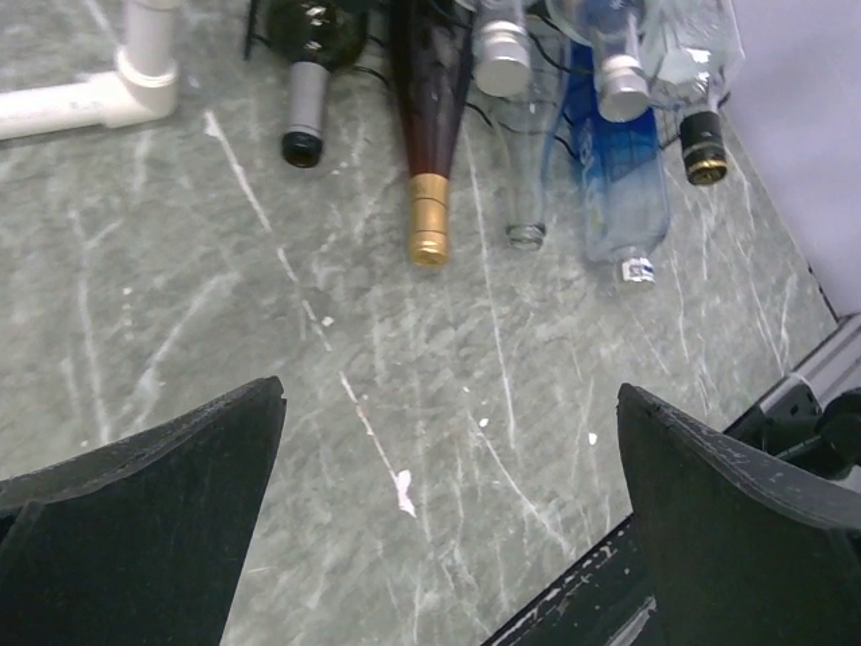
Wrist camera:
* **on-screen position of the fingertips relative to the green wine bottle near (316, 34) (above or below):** below
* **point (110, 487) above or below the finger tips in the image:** below
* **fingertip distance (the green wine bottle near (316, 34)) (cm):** 35.4
